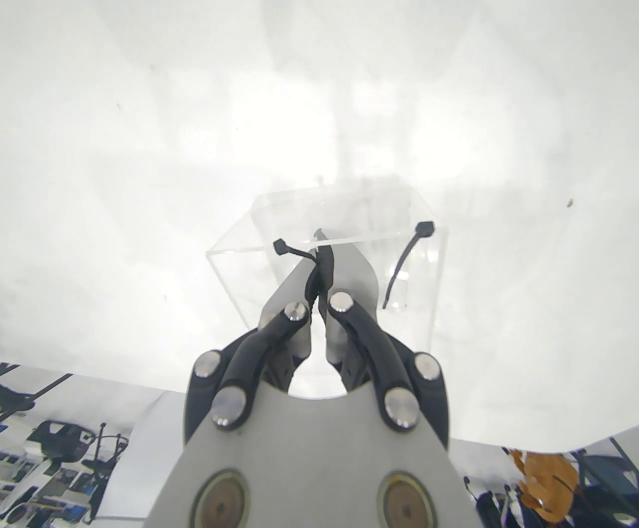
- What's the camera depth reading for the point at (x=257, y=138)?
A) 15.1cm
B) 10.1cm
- B
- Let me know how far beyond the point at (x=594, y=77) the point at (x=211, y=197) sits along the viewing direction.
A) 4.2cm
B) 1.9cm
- A
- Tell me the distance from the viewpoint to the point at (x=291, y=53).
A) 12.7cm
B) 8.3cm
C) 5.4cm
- B
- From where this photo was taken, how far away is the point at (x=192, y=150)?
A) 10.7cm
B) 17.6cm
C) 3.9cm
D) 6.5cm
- A
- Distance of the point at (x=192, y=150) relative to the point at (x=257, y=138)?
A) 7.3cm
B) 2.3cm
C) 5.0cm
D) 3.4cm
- D
